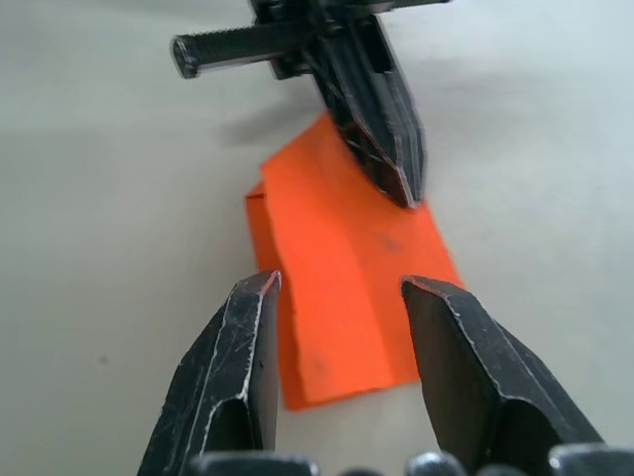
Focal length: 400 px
Prompt: Could you work out the distance between the surface at (298, 45) and the surface at (456, 222)? Report lengths in inches. Number only.
Response: 3.6

Prompt: What is the distance between the camera and the surface at (324, 417)? Report lengths in inches. Number only.
Response: 4.7

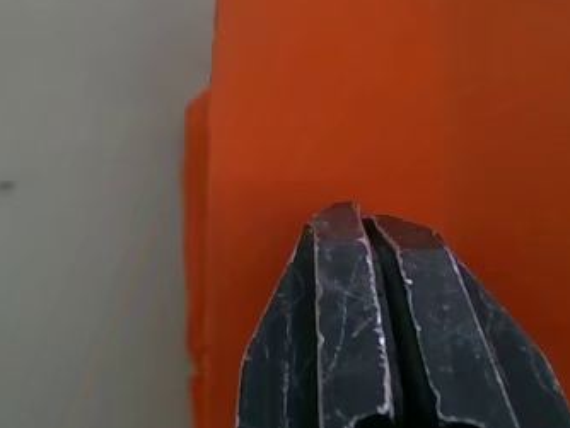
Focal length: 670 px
Prompt: Could you work out the distance between the surface at (403, 31) and the surface at (104, 280)? Report lengths in inches. Number only.
Response: 2.7

Prompt: What is the distance between the camera and the surface at (403, 31)? Report lengths in inches. Number only.
Response: 4.6

